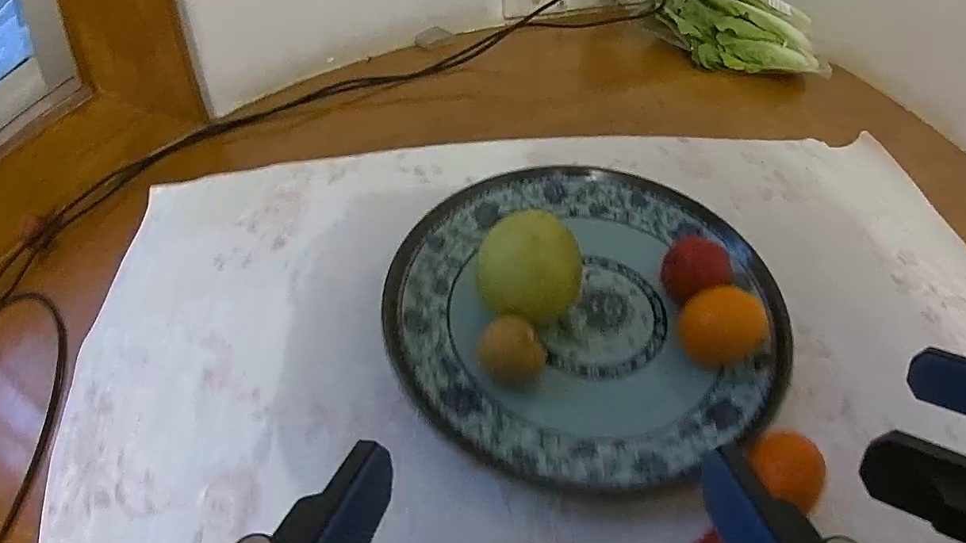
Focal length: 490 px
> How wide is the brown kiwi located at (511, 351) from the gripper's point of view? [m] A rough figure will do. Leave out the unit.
0.02
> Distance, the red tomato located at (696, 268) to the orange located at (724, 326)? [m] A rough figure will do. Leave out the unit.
0.03
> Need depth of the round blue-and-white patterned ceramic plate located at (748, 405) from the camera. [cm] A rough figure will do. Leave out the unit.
18
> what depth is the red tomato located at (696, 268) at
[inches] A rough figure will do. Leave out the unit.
8
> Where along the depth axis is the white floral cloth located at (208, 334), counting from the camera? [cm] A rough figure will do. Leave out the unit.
19
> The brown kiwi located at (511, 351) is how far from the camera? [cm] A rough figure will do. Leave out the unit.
17
